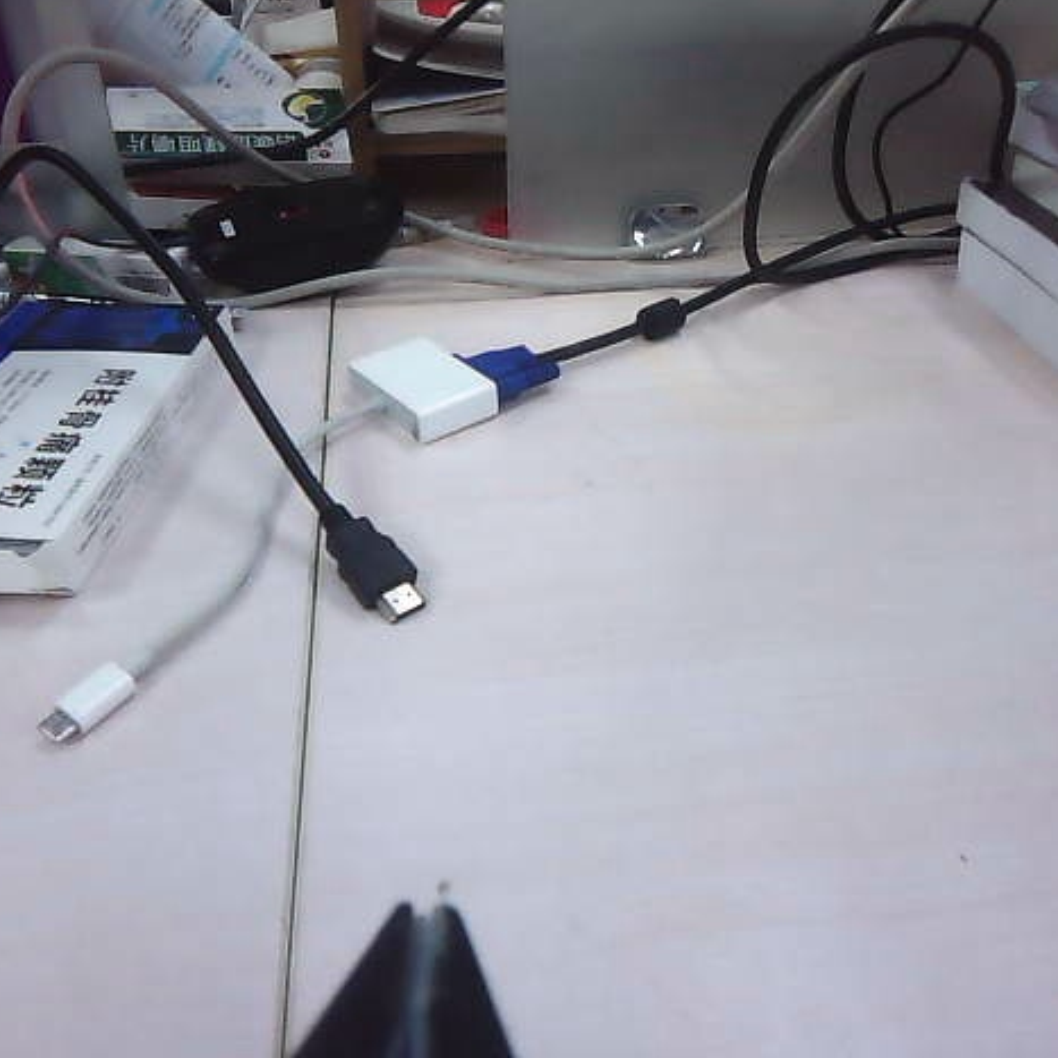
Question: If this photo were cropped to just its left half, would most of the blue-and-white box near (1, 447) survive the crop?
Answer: Yes

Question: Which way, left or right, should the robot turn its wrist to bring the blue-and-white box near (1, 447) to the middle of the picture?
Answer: Left

